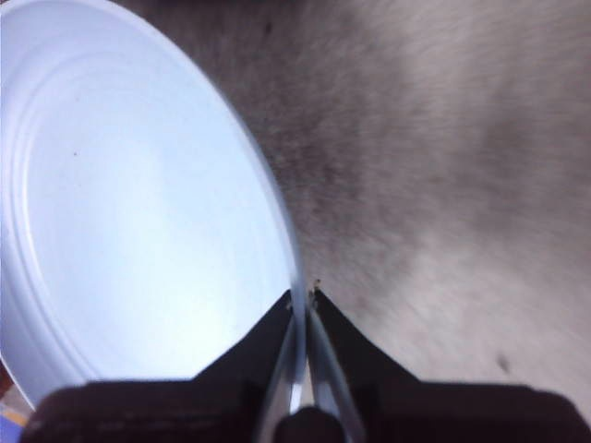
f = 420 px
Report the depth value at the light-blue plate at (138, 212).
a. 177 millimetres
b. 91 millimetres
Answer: a.
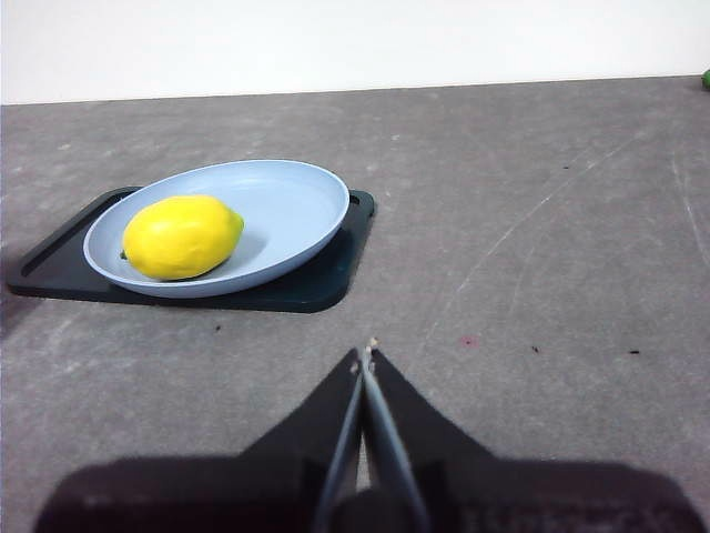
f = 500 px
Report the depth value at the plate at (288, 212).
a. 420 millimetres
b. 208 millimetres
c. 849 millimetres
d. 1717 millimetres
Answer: a.
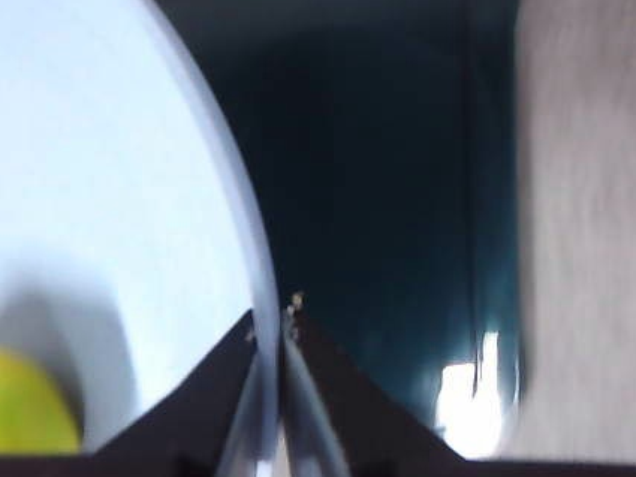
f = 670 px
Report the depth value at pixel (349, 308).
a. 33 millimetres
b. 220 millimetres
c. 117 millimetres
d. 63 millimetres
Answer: b.
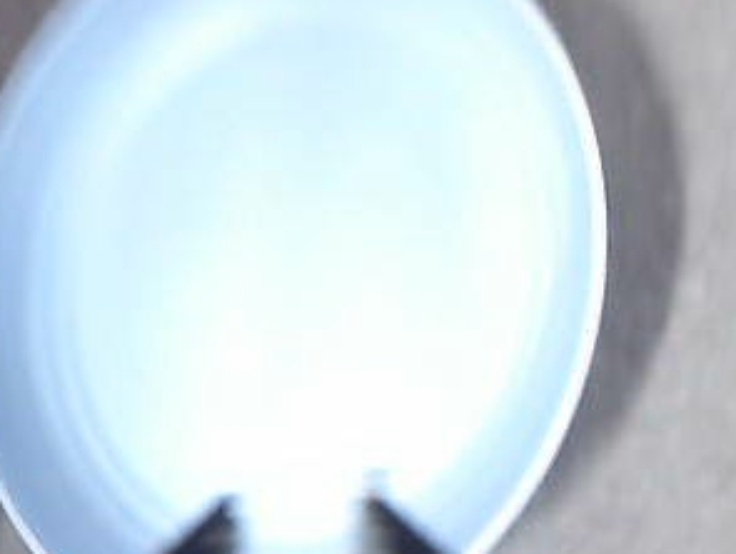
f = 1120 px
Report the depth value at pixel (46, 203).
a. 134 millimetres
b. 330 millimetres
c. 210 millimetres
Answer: b.
